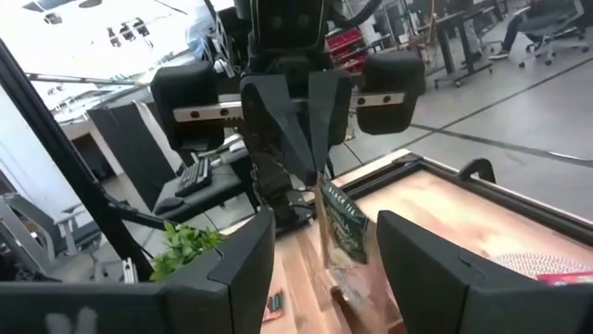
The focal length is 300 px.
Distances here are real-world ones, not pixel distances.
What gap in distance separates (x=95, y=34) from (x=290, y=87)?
4.788m

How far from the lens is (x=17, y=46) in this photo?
3613 millimetres

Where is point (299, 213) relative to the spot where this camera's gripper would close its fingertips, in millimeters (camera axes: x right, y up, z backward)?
(-6, -91, -628)

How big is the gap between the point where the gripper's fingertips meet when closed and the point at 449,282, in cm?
5.0

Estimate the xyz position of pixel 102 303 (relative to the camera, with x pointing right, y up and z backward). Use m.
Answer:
(-0.024, -0.016, -0.036)

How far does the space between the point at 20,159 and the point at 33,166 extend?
13.1cm

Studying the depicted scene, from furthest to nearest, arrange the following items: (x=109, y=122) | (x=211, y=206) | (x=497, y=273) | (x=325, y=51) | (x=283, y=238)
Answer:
1. (x=109, y=122)
2. (x=211, y=206)
3. (x=283, y=238)
4. (x=325, y=51)
5. (x=497, y=273)

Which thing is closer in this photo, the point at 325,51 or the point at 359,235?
the point at 359,235

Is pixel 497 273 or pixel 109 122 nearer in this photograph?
pixel 497 273

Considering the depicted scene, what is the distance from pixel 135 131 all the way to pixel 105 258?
156.2 centimetres

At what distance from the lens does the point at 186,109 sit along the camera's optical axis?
0.210 m

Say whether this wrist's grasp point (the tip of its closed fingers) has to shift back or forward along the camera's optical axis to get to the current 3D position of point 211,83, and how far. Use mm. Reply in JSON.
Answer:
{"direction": "forward", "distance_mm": 99}

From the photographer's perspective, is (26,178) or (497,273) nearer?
(497,273)

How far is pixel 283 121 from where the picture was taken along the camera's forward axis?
18.4 cm

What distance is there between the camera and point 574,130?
2245 millimetres

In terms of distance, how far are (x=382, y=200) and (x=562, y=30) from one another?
478.4 centimetres

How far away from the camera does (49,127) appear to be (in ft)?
1.955

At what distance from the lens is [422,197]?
0.645m

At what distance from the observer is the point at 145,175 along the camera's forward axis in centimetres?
367.7

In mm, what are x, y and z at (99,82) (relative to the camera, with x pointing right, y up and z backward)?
(-2655, 1158, -4002)

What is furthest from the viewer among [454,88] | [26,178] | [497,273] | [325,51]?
[454,88]

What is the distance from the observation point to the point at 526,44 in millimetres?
4086

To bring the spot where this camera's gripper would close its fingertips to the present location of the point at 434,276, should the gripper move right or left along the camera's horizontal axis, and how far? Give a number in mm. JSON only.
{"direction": "right", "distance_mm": 21}

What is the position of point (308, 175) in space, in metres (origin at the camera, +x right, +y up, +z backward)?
(0.005, -0.004, -0.161)

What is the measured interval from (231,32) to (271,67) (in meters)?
0.105

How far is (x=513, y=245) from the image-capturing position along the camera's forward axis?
1.425 ft

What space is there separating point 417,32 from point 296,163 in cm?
519.2
